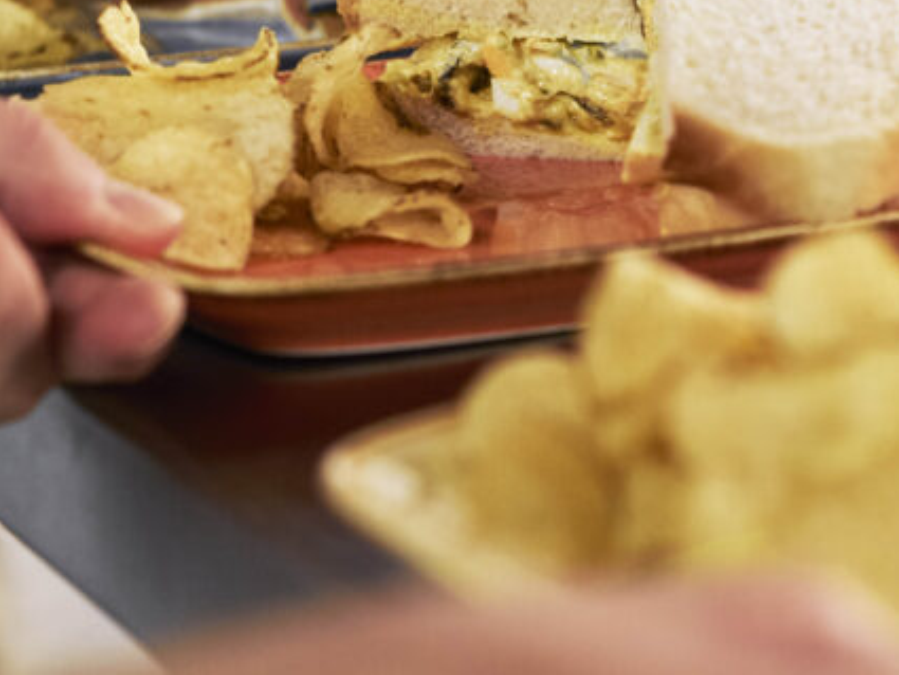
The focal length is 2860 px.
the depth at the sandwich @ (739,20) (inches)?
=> around 23.9 in
